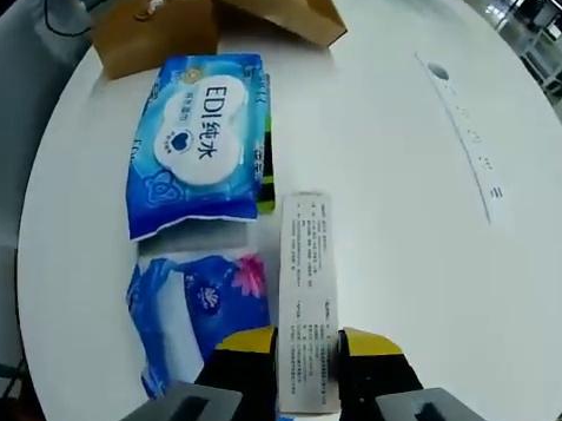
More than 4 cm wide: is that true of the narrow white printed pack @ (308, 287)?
no
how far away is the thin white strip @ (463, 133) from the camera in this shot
It's 27.8 cm away.
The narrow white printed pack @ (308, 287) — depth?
It's 11.6 cm away.
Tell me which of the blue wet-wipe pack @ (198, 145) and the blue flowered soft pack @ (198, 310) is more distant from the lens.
I'd go with the blue wet-wipe pack.
